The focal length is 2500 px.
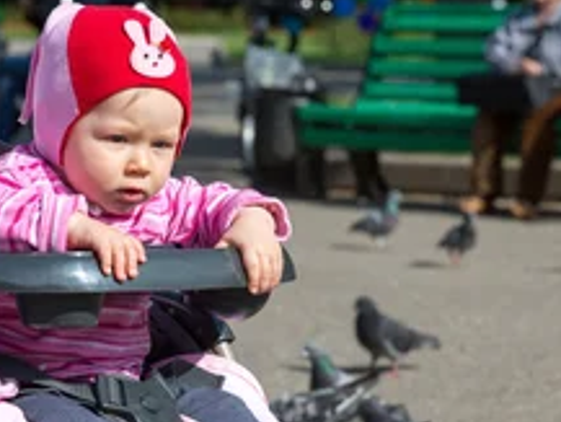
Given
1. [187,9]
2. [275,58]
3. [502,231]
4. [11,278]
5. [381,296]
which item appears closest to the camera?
[11,278]

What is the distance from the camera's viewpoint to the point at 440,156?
18.7 metres

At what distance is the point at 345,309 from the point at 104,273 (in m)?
7.78

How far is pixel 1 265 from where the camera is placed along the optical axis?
12.4 feet

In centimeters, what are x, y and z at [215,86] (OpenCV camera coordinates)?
(-80, -154, 3121)

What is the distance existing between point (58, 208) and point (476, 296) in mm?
8294

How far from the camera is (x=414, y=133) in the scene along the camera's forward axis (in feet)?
56.4

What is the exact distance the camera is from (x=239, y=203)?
4194mm

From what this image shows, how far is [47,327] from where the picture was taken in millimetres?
3897

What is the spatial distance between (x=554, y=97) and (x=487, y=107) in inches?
21.6

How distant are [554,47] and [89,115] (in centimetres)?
1221

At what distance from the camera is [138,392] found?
4.06 m

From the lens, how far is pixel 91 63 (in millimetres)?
4066

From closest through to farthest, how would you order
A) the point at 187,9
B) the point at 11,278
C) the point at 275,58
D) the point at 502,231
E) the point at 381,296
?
the point at 11,278
the point at 381,296
the point at 502,231
the point at 275,58
the point at 187,9

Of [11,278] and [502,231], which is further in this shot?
[502,231]

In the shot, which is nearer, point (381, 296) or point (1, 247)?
point (1, 247)

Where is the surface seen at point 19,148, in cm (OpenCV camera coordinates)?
(-45, -11, 430)

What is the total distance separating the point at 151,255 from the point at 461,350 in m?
6.64

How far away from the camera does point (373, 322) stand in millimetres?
9622

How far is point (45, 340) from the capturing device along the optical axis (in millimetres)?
4079

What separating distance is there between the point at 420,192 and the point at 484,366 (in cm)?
800

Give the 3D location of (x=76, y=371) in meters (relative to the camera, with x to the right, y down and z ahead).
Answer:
(-0.34, 0.26, 4.11)
